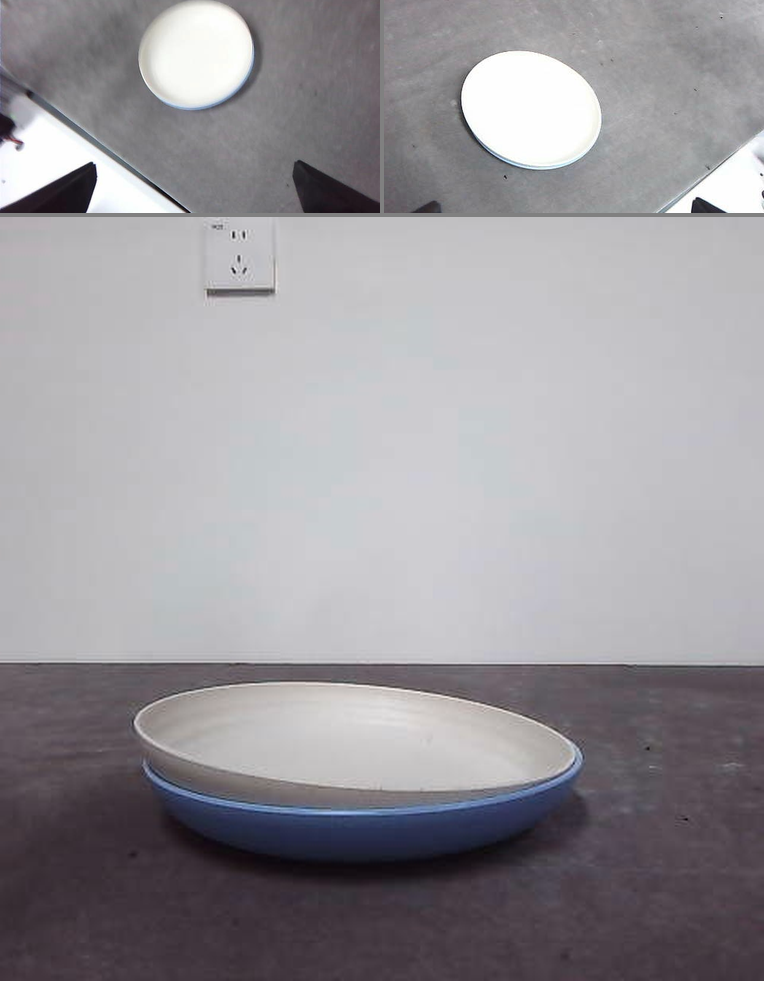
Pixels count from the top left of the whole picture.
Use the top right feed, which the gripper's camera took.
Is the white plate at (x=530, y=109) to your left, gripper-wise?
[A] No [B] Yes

B

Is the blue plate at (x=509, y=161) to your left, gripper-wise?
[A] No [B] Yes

B

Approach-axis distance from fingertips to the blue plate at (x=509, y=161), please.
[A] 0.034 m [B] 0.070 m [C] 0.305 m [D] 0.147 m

C

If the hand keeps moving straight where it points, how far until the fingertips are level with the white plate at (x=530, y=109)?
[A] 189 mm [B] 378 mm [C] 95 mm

B

